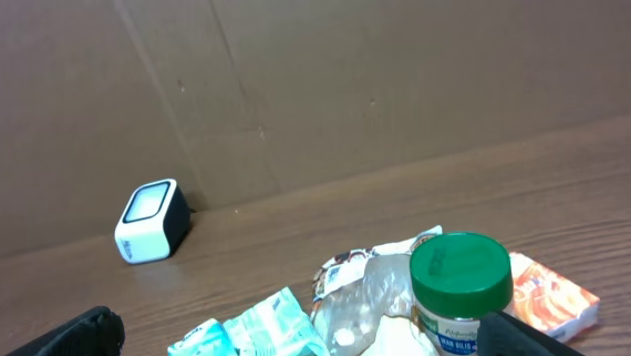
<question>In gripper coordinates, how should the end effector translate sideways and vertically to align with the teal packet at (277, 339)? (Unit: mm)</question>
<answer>You'd move 26 mm left and 166 mm down.</answer>
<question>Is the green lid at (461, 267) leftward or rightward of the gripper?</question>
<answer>I'm going with right.</answer>
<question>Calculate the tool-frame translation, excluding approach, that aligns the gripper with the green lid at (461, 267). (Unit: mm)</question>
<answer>It's 102 mm right and 70 mm down in the gripper's frame.</answer>
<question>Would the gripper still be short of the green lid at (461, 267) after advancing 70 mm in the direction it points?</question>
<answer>Yes.</answer>
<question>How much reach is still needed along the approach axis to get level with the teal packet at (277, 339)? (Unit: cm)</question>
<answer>Approximately 15.7 cm.</answer>
